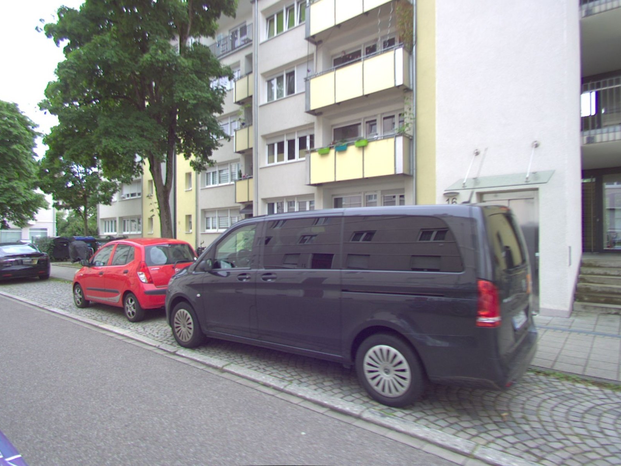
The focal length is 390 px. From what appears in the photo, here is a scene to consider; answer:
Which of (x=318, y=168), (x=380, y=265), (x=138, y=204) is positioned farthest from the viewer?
(x=138, y=204)

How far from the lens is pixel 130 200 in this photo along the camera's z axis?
30.1m

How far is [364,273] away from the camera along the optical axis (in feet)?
12.1

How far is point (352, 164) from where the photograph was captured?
13459 millimetres

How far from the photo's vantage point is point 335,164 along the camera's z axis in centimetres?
1392

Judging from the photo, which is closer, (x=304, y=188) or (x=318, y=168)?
(x=318, y=168)

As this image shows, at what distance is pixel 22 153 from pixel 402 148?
38.7 metres

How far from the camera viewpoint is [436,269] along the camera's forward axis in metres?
3.35

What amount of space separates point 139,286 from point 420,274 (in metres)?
5.41

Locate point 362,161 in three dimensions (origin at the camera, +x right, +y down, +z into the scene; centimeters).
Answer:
(175, -236, 1322)

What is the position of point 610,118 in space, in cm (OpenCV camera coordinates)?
(634, -235, 856)

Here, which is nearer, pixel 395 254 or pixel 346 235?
pixel 395 254

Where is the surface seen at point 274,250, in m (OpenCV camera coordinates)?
(-0.62, 0.29, 6.56)

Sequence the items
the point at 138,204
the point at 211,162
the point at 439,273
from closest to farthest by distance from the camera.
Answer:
the point at 439,273, the point at 211,162, the point at 138,204

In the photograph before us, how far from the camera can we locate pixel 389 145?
497 inches

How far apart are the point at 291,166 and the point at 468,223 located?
43.6 feet

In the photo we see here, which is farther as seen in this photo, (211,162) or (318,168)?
(211,162)

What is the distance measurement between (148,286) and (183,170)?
20.1m

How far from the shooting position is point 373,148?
13.0 metres

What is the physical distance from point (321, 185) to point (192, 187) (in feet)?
41.5

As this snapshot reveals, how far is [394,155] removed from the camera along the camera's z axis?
41.1ft

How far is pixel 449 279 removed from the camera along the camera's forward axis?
326 cm

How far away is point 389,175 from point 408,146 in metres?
1.12
